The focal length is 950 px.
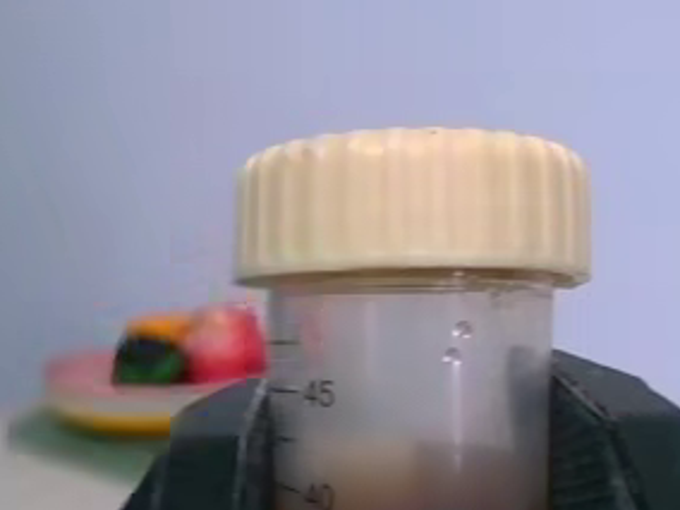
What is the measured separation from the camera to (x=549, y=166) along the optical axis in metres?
0.09

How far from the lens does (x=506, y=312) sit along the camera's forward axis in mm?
85

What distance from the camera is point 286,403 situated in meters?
0.09

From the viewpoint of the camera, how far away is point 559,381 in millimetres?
87

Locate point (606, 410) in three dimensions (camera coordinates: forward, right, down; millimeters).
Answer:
(78, 22, 13)

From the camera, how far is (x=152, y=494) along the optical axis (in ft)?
0.23

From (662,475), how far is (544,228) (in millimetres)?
25

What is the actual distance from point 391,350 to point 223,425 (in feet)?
0.05

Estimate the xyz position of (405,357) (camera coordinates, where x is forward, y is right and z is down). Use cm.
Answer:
(8.2, 0.6, 0.9)

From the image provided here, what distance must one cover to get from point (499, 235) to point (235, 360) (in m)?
0.70

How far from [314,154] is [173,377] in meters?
0.69

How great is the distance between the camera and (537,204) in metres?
0.08

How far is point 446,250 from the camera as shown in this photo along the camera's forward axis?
80mm

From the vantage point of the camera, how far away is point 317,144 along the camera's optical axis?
3.30 inches

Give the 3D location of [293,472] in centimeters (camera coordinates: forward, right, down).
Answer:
(8.5, -0.4, 2.0)

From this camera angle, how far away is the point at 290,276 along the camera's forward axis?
0.09 metres
